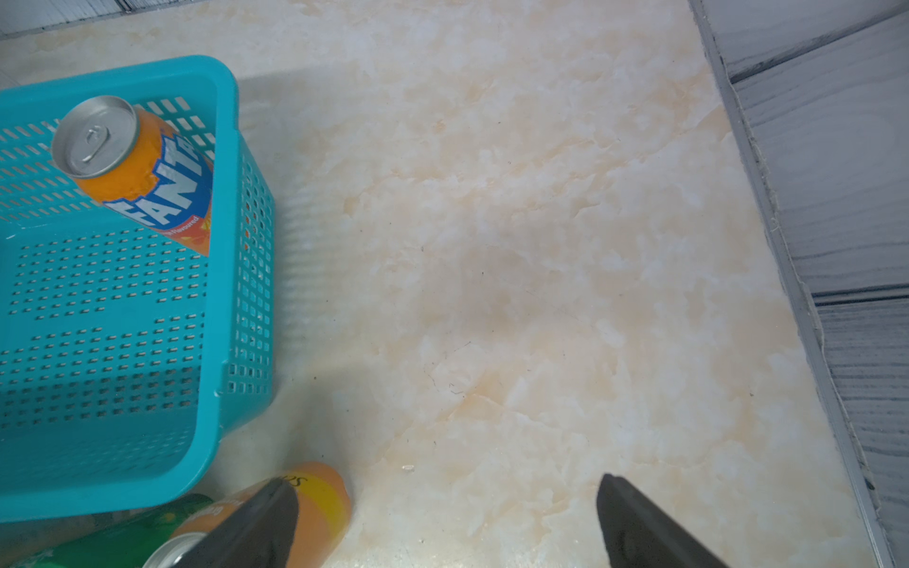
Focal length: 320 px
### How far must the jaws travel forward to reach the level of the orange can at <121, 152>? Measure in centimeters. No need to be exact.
14 cm

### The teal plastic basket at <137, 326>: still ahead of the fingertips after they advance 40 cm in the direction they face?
no

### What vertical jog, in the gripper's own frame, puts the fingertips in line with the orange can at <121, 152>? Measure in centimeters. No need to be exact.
up by 8 cm

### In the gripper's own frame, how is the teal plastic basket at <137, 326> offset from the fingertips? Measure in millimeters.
left by 286 mm / down by 61 mm / forward by 185 mm

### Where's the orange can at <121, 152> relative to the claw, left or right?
left

